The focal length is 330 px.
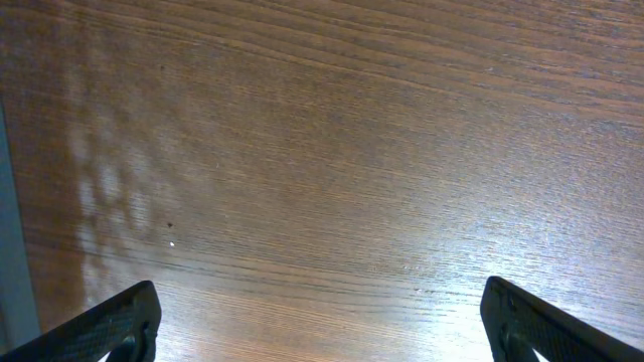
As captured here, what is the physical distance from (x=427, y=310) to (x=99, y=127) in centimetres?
25.9

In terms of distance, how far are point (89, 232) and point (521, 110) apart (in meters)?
0.301

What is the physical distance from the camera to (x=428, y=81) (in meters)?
0.184

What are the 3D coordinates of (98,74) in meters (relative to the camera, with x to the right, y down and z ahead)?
(-0.135, -0.064, 0.194)

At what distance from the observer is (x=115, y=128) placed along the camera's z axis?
20.6 centimetres

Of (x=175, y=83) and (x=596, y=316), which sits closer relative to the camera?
(x=175, y=83)

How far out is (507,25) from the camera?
170 mm

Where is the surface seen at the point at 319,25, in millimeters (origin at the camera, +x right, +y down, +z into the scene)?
(-2, -85, 177)

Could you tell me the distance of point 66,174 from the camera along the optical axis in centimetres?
22.1

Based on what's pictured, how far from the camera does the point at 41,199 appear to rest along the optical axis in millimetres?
230

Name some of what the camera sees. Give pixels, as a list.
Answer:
- grey strip [8, 250]

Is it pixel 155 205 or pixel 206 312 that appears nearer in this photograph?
pixel 155 205

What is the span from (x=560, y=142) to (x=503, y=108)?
42mm

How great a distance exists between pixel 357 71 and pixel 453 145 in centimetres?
7.2

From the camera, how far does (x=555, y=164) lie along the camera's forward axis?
196 mm

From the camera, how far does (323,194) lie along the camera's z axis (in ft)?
0.701

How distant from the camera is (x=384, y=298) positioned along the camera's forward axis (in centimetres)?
24.2

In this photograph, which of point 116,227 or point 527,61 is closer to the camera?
point 527,61
